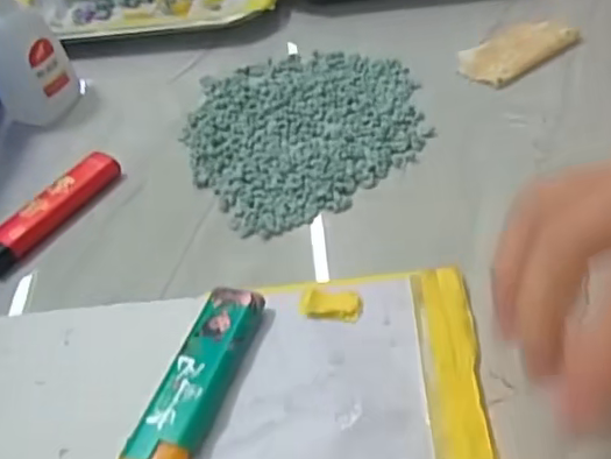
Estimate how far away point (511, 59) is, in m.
0.392
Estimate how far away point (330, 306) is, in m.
0.269
